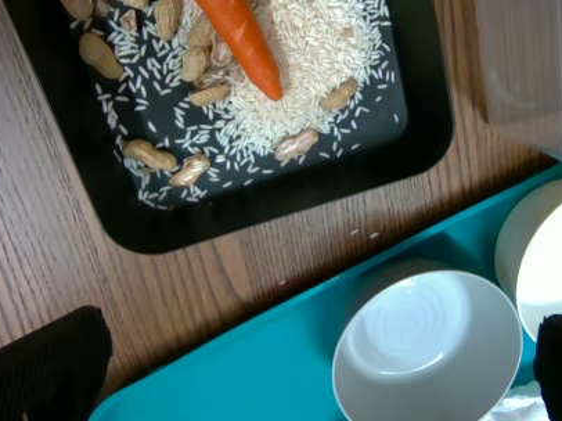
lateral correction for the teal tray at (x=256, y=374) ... 4.5 cm left.
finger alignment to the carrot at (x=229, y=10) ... 4.4 cm left and 4.8 cm up.
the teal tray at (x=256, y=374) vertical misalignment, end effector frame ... 18.2 cm down.
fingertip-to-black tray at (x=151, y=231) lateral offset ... 9.3 cm left.
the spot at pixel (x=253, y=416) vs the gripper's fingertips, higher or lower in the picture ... Lower.
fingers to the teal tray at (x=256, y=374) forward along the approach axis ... 14.0 cm.
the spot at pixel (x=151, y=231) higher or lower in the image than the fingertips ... Higher.
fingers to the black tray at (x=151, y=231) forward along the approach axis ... 13.2 cm.
